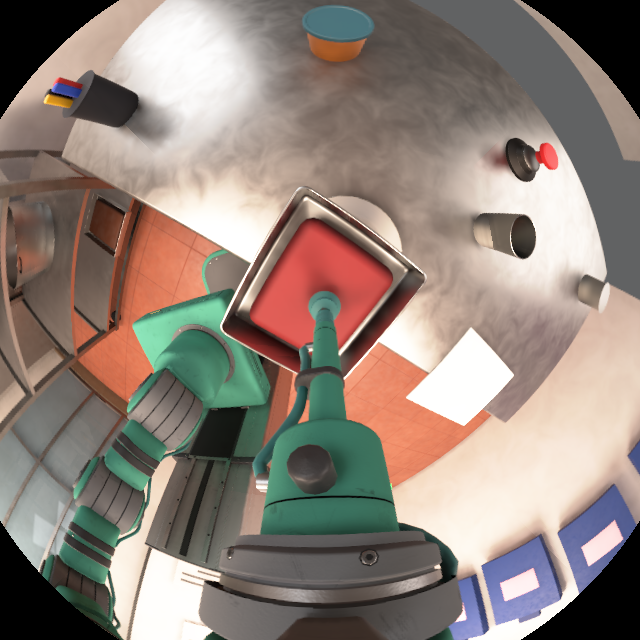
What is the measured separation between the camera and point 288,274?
0.23m

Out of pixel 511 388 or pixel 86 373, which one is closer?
pixel 511 388

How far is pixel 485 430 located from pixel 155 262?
325.1 cm

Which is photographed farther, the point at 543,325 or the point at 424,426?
the point at 424,426

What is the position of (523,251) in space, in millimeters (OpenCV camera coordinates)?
(327, -110, 251)

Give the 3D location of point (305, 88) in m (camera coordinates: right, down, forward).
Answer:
(-0.023, -0.362, 0.223)

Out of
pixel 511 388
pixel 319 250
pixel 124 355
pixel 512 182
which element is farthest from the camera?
pixel 124 355

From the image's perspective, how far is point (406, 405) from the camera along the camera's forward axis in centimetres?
163.9

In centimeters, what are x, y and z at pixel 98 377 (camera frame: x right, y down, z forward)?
(-241.3, 62.6, 158.3)

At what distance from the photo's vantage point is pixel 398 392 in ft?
5.17

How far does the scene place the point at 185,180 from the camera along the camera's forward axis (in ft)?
0.92

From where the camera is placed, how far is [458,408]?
19.34 inches

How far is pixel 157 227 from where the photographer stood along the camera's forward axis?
3.468ft

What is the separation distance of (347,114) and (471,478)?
2.78 meters

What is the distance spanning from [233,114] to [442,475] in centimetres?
305.6

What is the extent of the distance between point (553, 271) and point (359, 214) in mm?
521

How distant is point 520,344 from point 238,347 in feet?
2.27

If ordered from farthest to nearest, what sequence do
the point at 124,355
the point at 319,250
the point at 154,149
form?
the point at 124,355, the point at 154,149, the point at 319,250

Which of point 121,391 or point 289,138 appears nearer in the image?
point 289,138

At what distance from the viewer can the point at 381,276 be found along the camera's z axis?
0.23 meters

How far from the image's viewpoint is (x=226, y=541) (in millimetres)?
230

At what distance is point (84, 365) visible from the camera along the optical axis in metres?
1.53

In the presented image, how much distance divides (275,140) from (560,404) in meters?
2.62
